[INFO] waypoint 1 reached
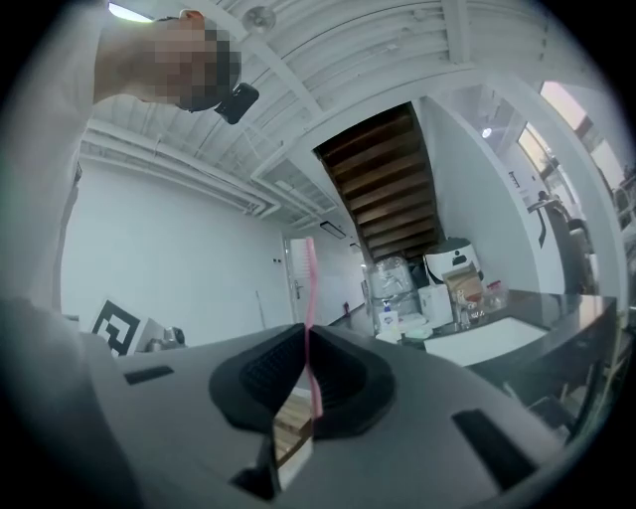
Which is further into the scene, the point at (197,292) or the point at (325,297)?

The point at (325,297)

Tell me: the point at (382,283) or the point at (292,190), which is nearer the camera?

The point at (382,283)

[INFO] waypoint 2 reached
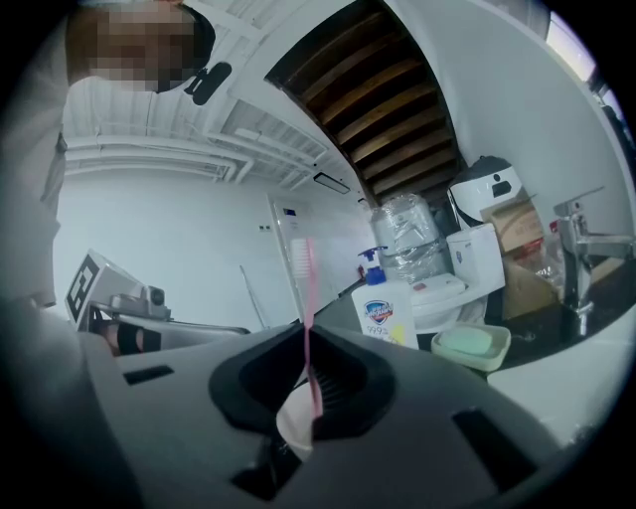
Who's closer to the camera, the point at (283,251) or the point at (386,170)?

The point at (386,170)

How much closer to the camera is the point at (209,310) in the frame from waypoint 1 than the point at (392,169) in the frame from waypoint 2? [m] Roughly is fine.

0.3 m

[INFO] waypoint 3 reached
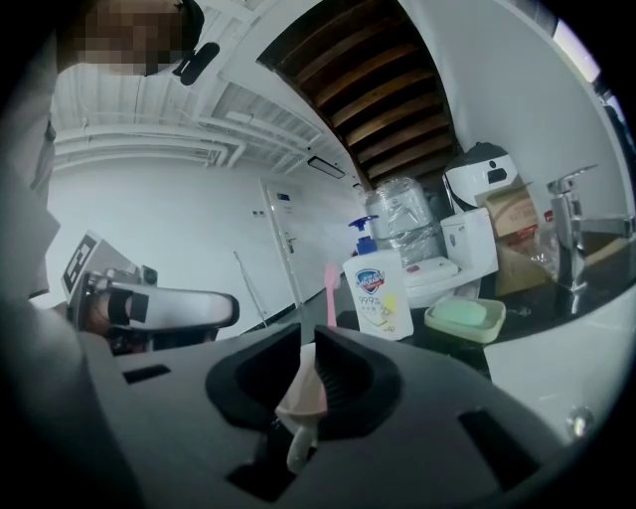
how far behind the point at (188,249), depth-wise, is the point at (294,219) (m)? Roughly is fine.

~1.2 m

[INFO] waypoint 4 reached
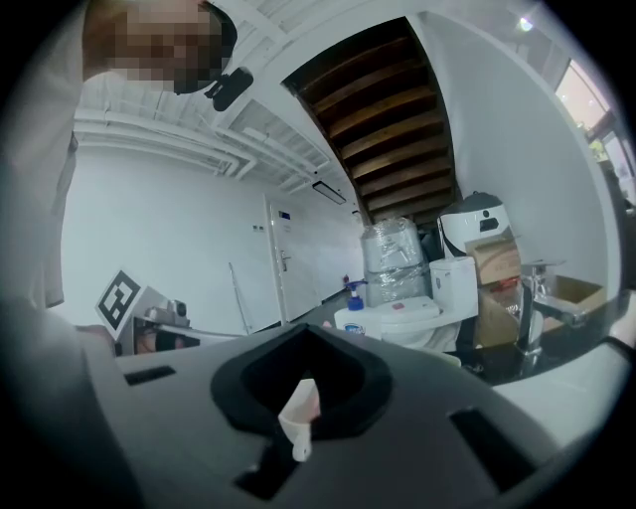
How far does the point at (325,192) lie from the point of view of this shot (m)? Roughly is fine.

~2.8 m

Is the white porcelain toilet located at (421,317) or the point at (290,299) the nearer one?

The white porcelain toilet located at (421,317)

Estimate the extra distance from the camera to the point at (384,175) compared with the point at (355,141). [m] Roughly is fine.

~0.3 m

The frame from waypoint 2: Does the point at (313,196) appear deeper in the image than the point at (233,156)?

Yes

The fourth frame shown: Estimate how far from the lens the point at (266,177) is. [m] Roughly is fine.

~2.3 m

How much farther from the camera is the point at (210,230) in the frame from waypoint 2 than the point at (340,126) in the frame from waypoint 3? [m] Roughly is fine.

0.2 m

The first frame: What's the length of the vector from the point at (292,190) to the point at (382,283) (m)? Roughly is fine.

~1.7 m

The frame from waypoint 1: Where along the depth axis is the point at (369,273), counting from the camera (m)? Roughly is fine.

~1.7 m

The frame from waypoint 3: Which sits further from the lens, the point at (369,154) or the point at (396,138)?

The point at (369,154)

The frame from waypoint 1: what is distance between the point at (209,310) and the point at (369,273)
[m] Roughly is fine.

~1.9 m

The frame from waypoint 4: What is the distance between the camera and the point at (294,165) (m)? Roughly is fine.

~2.0 m

